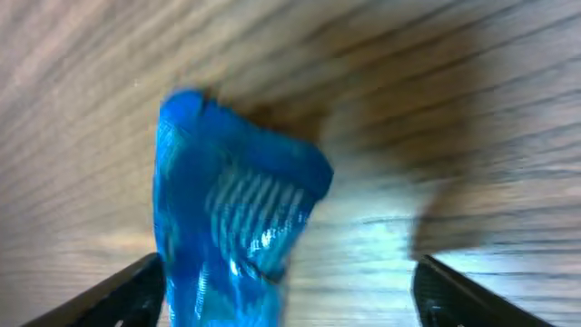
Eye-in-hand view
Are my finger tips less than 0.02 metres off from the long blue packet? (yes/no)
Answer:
No
